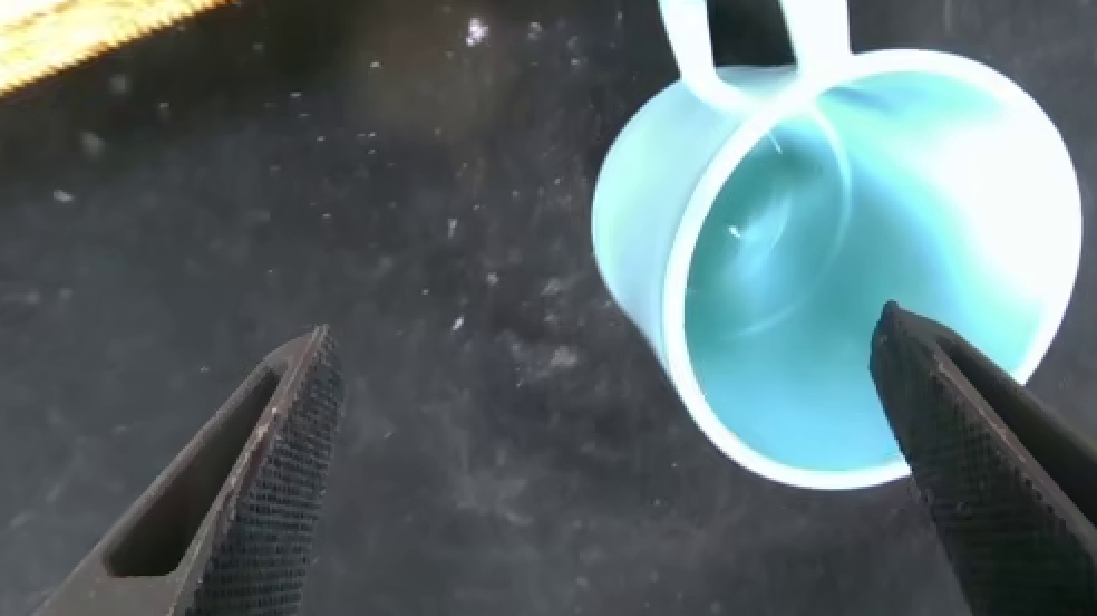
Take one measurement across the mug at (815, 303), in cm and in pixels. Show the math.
Real span ≈ 7.6 cm
Opposite edges: (767, 477), (887, 49)
Apparent span = √((887 - 767)² + (477 - 49)²) = 445 px
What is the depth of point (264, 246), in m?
0.20
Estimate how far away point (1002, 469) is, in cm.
8.5
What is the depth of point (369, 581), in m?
0.24
